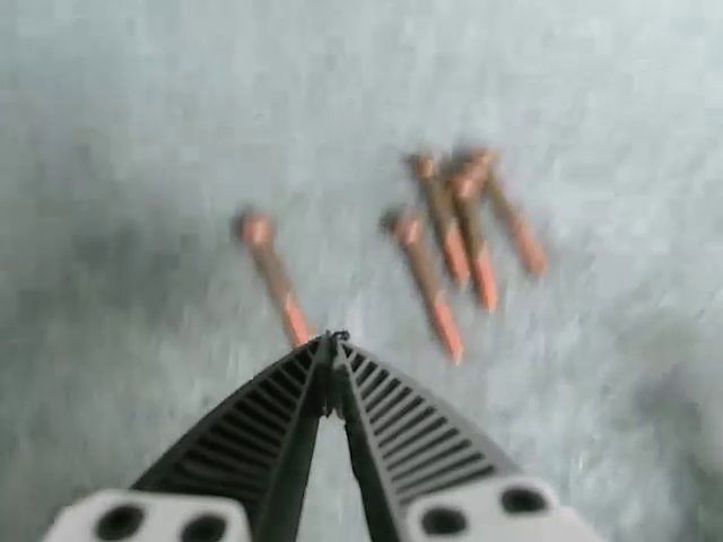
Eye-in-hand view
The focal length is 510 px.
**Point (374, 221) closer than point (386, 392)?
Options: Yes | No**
No

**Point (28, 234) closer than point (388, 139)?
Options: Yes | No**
Yes

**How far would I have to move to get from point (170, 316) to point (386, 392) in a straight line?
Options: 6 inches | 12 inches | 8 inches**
6 inches

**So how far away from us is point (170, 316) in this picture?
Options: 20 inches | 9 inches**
9 inches

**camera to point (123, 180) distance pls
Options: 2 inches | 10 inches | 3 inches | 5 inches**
10 inches

